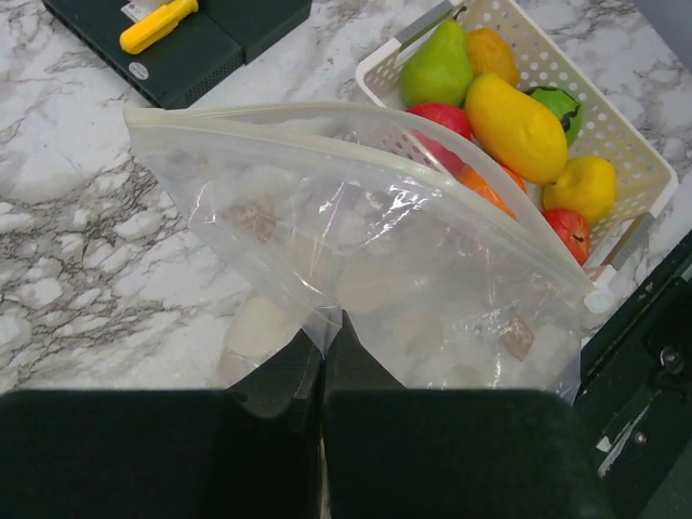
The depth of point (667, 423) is 456 mm.
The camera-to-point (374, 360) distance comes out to 97 mm.
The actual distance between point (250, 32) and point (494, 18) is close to 261 mm.
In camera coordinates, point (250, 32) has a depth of 421 mm.
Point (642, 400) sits 457 mm from the camera.
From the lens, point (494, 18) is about 454 mm away.
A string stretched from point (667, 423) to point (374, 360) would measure 517 mm.
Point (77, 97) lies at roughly 390 mm from the camera.
